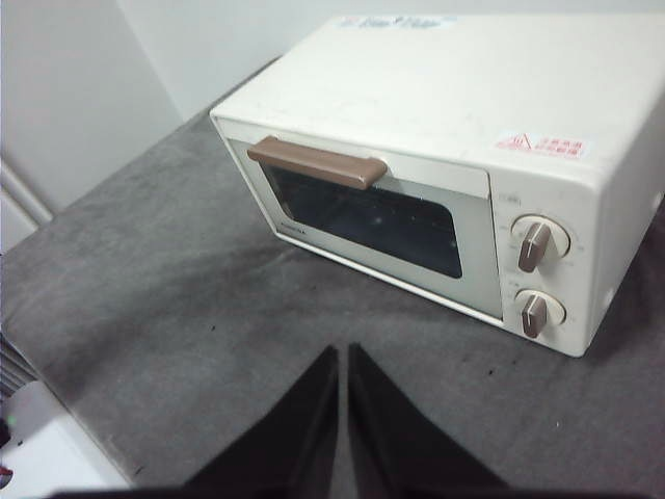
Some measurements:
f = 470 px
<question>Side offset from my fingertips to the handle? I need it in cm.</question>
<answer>Maybe 0.8cm left.</answer>
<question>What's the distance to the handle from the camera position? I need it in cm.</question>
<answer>The handle sits about 35.8cm away.</answer>
